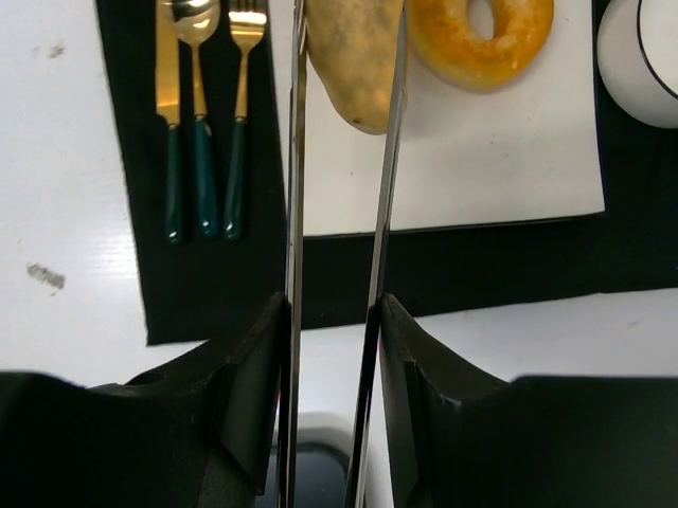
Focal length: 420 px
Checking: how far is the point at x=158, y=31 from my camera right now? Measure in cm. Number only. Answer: 28.9
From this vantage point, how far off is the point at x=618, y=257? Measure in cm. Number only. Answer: 27.8
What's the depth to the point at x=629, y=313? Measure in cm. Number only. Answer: 30.0
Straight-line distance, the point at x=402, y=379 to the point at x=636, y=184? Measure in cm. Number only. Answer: 27.5
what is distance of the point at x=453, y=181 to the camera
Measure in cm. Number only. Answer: 27.9
